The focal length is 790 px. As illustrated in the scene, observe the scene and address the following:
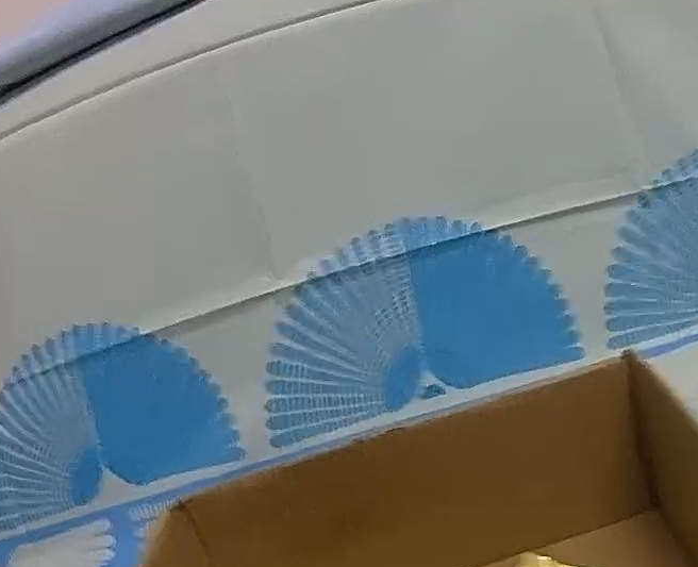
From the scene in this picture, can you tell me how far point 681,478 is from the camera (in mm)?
347

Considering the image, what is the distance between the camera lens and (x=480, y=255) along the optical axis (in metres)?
0.650

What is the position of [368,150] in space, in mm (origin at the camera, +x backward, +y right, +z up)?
(-652, 14, 110)

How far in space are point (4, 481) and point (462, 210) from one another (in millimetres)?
481

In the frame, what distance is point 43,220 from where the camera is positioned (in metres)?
0.674

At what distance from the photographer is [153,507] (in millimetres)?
675

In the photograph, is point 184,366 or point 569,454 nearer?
point 569,454

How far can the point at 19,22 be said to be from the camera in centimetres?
78.4

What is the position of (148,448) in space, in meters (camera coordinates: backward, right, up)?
(-0.674, -0.179, -0.138)

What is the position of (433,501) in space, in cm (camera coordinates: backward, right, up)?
(-41.9, 4.5, -11.8)

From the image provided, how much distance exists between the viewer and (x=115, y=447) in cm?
67.7

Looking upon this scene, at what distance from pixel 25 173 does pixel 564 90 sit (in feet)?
1.552

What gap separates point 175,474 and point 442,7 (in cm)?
45.8

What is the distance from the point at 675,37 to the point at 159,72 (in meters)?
0.441

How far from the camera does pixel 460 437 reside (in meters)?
0.407

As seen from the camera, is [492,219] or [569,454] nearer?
[569,454]

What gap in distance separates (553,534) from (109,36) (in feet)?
1.841

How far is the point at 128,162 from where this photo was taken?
2.190ft

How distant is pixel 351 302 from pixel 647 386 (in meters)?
0.322

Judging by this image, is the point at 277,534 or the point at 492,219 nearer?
the point at 277,534

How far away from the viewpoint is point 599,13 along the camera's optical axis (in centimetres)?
63.2
